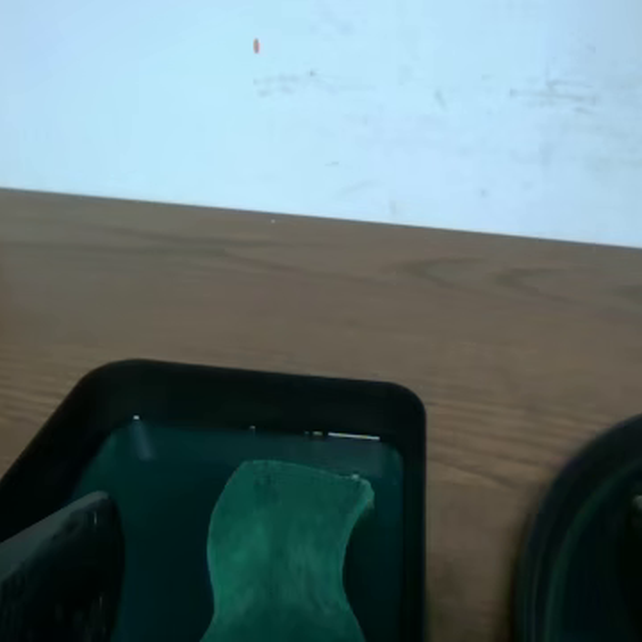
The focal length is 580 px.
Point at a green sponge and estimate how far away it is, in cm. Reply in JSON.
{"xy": [289, 509], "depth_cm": 25.6}
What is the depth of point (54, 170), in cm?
63.4
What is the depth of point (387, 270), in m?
0.525
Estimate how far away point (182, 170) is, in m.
0.619
